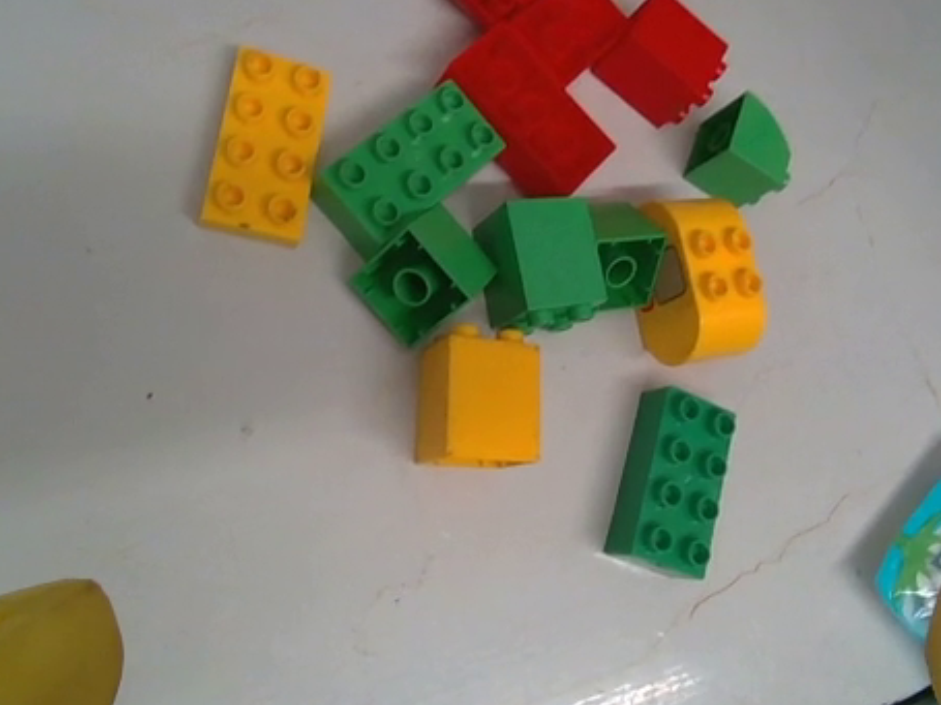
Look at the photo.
Q1. Which is nearer the right edge of the frame, the green brick seen at <675, 472> or the yellow-orange block seen at <480, 389>?
A1. The green brick

Q2. Which object has less sideways clearance from the picture's left border, the green brick seen at <675, 472> or the yellow-orange block seen at <480, 389>?
A2. The yellow-orange block

Q3. With a dark bar growing down from the image's top, would the green brick seen at <675, 472> stay uncovered longer than the yellow brick seen at <706, 313>?
A3. Yes

